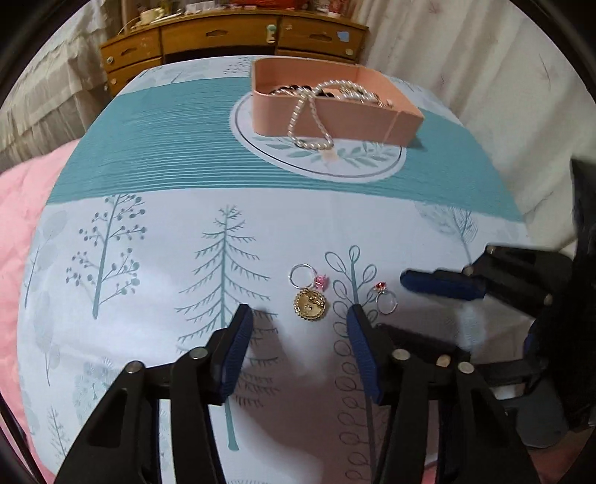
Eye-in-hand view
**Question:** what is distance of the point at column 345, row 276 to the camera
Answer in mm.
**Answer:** 149 millimetres

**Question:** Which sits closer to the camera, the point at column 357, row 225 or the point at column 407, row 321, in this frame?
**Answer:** The point at column 407, row 321

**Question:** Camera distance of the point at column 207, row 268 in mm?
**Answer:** 138 millimetres

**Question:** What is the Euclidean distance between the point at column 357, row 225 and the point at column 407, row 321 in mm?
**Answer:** 80 millimetres

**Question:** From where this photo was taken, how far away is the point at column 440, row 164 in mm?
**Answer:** 229 millimetres

